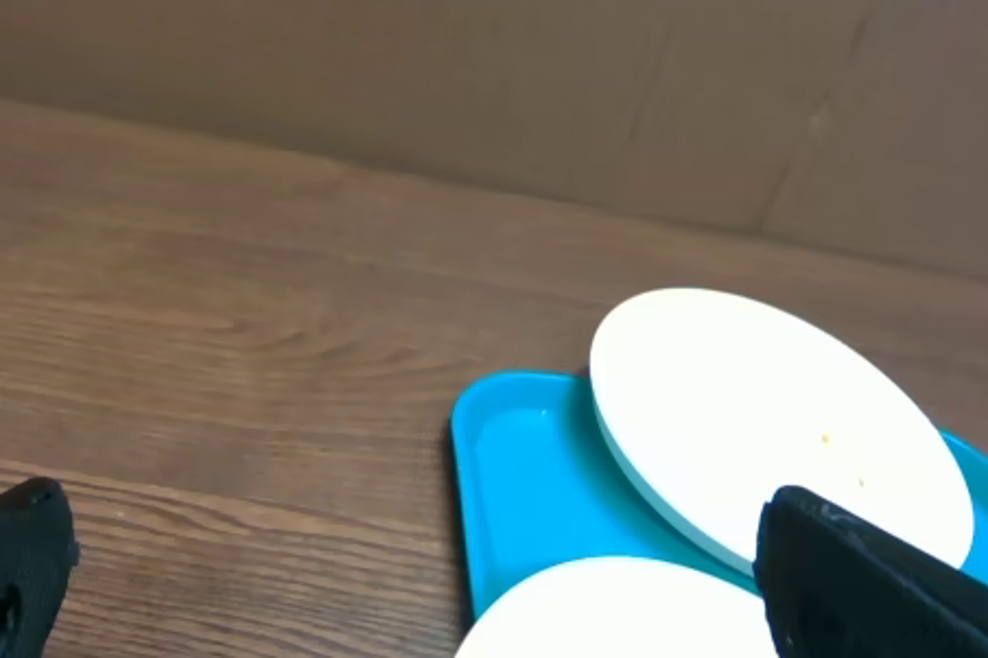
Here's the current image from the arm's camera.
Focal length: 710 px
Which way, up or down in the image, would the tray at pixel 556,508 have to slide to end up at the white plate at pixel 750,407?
Up.
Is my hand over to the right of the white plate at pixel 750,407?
Nope.
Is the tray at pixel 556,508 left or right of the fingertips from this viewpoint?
Right.
